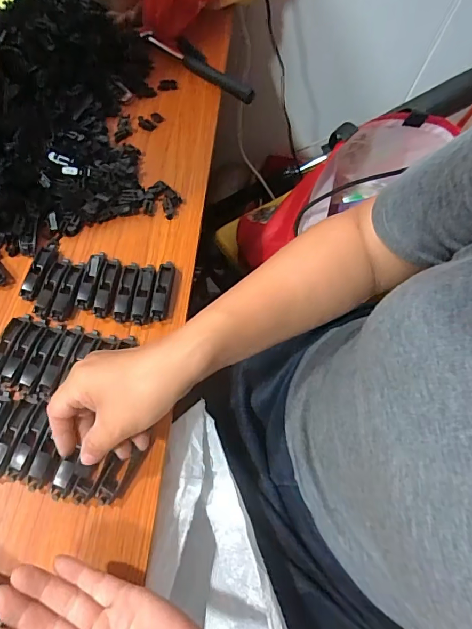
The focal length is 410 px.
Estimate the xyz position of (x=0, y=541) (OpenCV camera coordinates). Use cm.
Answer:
(-19.4, 18.0, 32.7)

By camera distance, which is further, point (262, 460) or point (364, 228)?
point (262, 460)

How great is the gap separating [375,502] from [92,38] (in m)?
0.660

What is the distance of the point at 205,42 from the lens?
0.793 meters

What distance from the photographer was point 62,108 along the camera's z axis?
0.506 metres

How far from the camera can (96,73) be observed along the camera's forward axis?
0.548 m

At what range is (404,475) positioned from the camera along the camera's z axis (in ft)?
0.774

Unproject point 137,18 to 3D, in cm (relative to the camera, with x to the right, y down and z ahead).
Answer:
(-18.3, -54.4, 68.2)

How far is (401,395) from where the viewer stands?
0.250m

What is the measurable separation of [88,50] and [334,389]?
0.566 metres

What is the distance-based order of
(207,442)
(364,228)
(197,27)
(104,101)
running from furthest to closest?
1. (197,27)
2. (104,101)
3. (207,442)
4. (364,228)

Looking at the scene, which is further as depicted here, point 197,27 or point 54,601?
point 197,27

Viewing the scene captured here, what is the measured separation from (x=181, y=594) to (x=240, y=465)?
12.7 cm

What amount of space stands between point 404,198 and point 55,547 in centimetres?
37.5

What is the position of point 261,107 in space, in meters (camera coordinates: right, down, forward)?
(0.052, -0.536, 1.025)

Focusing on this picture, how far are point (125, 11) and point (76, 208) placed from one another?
465mm

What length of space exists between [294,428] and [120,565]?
0.180 m

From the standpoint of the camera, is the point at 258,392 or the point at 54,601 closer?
the point at 54,601

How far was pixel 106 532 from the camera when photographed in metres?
0.345

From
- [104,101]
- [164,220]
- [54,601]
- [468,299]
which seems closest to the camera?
[468,299]

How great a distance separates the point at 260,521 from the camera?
42.8 cm

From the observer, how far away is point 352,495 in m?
0.293

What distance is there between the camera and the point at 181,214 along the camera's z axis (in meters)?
0.493
